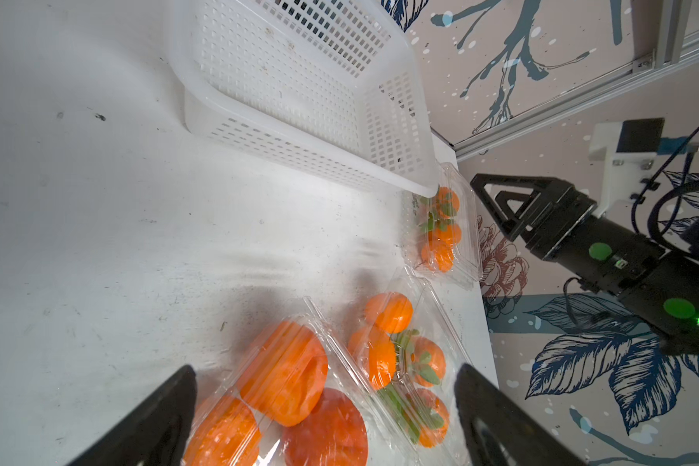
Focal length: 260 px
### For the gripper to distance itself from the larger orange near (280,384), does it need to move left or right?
right

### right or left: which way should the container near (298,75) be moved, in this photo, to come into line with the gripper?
right

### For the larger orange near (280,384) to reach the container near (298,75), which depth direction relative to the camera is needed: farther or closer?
farther

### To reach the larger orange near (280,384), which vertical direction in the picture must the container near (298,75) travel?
down

